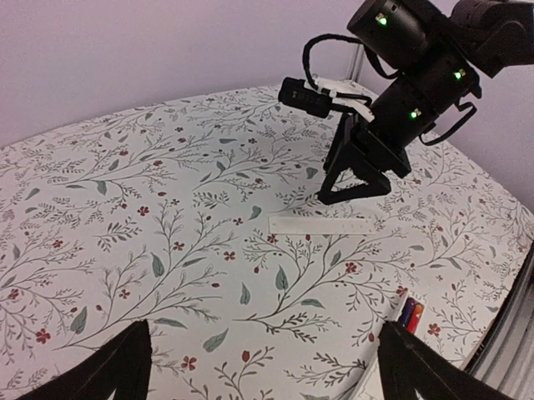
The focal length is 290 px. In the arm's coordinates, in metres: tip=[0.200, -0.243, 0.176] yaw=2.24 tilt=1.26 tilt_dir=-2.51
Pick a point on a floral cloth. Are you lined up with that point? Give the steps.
Floral cloth: pixel (136, 210)
Spot straight below the gripper: (240, 394)
Offset right in the picture ≈ -0.154 m
Offset up in the picture ≈ 0.213 m
Picture right, in the arm's axes = (cos(yaw), sin(yaw)) = (cos(2.24), sin(2.24)) = (-0.620, 0.784)
Picture up, in the arm's axes = (-sin(yaw), cos(yaw)) = (-0.784, -0.620)
Move = offset right · picture right + offset up · picture up = -0.154 · (-0.620, 0.784) + 0.213 · (-0.784, -0.620) = (-0.072, -0.253) m
Goal = tip + move = (0.200, -0.243) + (-0.072, -0.253) = (0.128, -0.496) m
Length of the move = √((-0.072)² + (-0.253)²) = 0.263 m
Lined up (within 0.02 m)? 0.263 ≥ 0.02, so no
